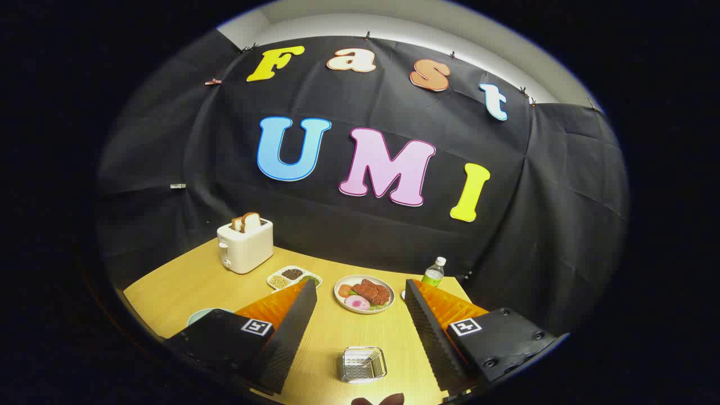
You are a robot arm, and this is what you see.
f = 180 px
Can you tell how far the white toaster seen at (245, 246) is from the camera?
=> 50 centimetres
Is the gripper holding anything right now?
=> No, its jaws are open and nothing is held between them.
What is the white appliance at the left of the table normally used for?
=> Toasting bread
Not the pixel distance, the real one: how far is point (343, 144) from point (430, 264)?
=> 77 centimetres
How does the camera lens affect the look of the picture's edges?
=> The view is a rounded fisheye shape with black around its edges.
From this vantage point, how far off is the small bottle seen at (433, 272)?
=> 49 centimetres
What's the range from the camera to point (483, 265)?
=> 86 centimetres
